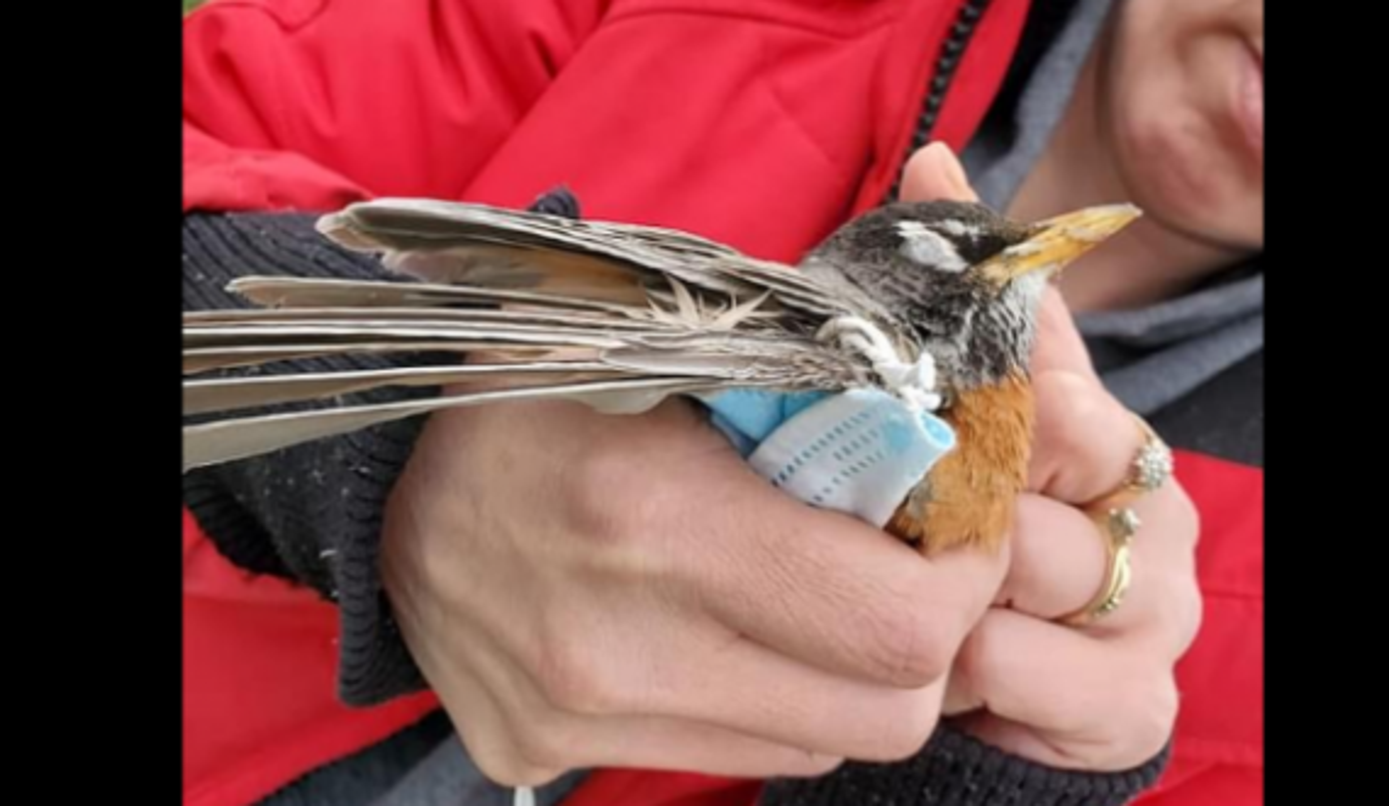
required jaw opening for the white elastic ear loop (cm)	0.5
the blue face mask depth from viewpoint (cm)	26.1
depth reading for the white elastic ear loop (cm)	26.0
